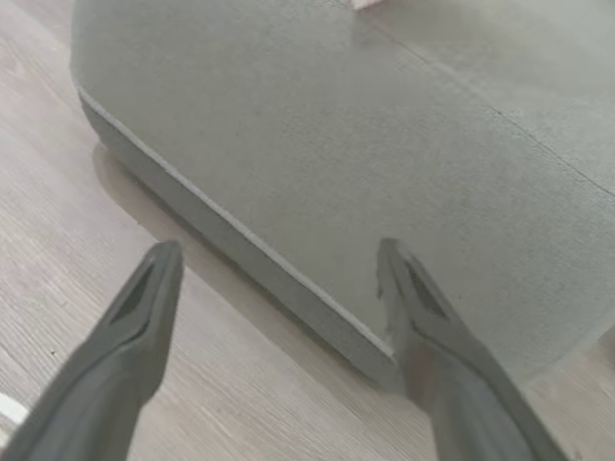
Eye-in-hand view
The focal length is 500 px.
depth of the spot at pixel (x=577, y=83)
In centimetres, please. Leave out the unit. 37.4
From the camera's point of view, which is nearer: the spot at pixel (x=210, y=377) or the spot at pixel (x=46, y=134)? spot at pixel (x=210, y=377)
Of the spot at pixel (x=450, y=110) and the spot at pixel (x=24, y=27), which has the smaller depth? spot at pixel (x=450, y=110)
